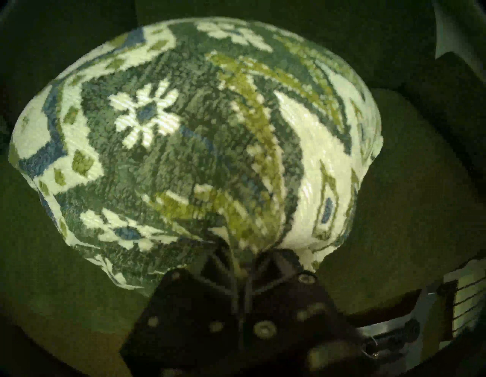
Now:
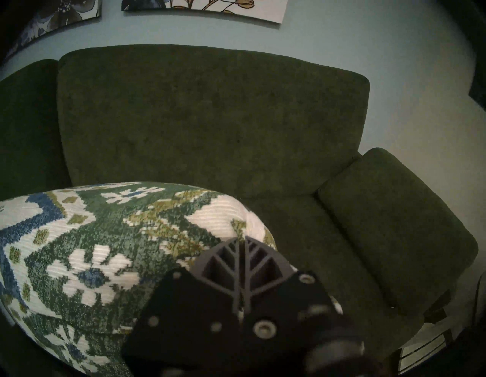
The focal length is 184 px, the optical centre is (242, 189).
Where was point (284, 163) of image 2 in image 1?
[377, 41]
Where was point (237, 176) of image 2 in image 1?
[330, 47]
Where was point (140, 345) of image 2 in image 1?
on the gripper
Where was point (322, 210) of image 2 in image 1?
[411, 103]
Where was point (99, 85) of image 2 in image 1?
out of view
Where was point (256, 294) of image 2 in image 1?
on the gripper
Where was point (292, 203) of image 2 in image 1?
[382, 91]
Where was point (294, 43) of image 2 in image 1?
out of view
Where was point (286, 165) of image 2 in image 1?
[379, 43]
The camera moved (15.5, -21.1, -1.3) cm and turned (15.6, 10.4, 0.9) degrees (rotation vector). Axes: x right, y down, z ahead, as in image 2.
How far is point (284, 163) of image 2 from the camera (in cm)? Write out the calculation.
Match in image 1: (377, 41)
Lens distortion: too large to triangulate
Depth by eye ≈ 58.3 cm
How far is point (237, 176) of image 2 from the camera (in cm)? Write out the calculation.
Match in image 1: (330, 47)
Lens distortion: too large to triangulate
Depth by eye ≈ 56.4 cm
